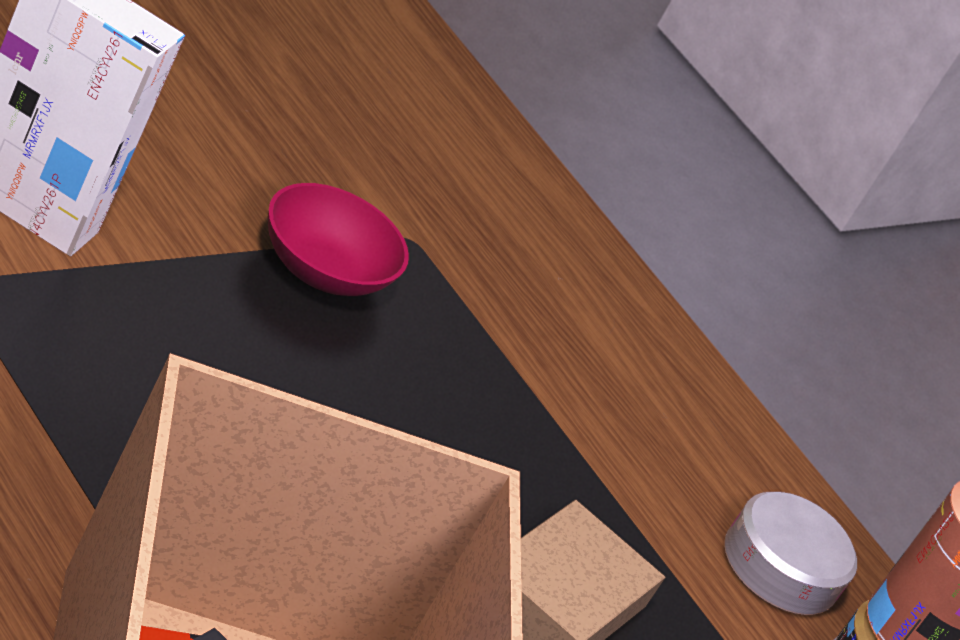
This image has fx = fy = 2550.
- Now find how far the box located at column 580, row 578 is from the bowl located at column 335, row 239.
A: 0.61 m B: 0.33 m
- B
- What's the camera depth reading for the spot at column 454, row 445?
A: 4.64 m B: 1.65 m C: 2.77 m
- B
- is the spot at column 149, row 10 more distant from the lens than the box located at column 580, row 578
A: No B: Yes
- B
